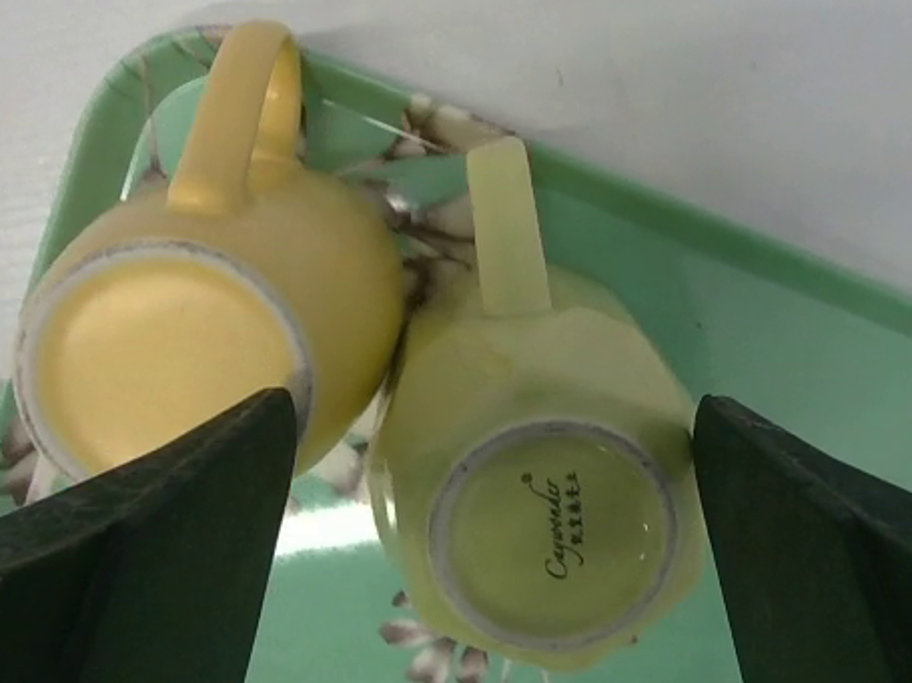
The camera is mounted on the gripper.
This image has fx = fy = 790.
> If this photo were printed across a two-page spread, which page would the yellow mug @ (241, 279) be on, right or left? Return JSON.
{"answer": "left"}
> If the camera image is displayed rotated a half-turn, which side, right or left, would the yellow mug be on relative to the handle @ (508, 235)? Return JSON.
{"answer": "right"}
